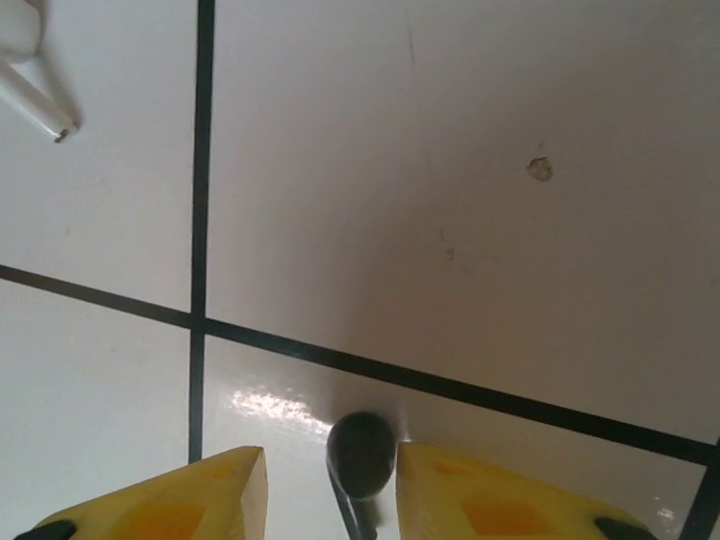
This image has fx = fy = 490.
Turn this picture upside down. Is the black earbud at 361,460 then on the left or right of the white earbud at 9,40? left
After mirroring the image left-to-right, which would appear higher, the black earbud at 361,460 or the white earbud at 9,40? the white earbud
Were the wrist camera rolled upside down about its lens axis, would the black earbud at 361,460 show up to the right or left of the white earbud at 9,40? left
